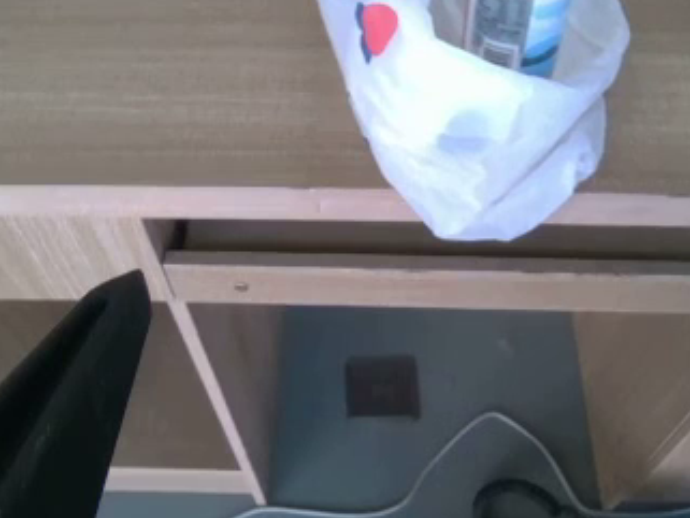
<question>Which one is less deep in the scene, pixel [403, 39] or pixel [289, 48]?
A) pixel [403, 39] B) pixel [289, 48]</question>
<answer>A</answer>
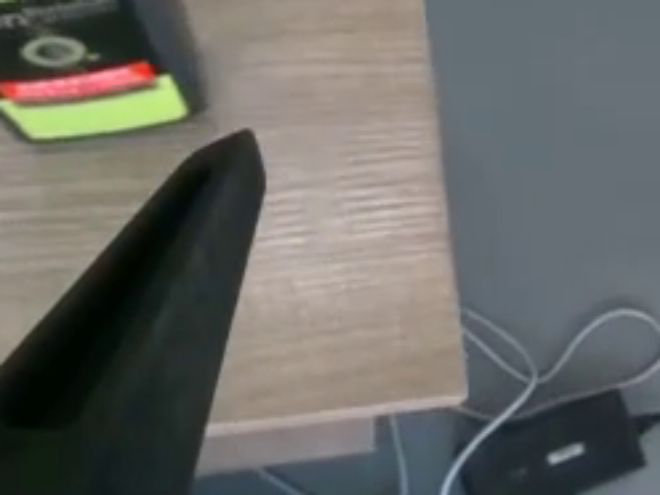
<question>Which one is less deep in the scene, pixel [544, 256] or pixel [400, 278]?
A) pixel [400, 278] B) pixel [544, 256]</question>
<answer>A</answer>
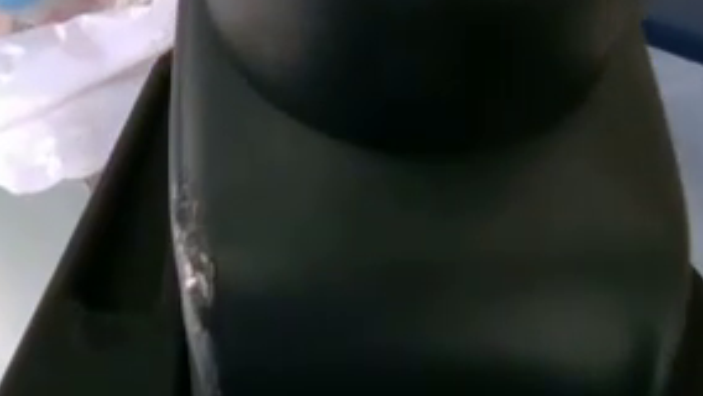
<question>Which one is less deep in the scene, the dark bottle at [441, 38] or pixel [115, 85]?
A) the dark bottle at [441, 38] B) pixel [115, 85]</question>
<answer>A</answer>
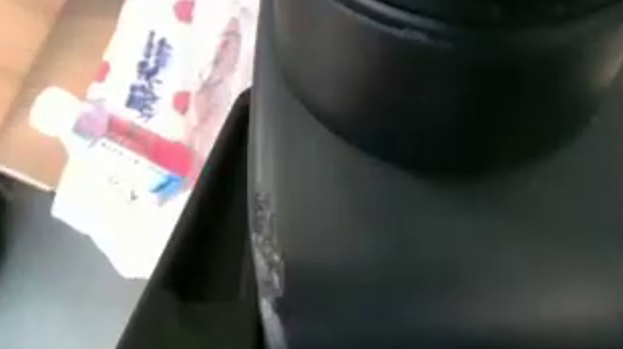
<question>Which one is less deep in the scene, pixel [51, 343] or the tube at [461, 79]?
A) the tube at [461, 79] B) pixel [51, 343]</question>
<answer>A</answer>
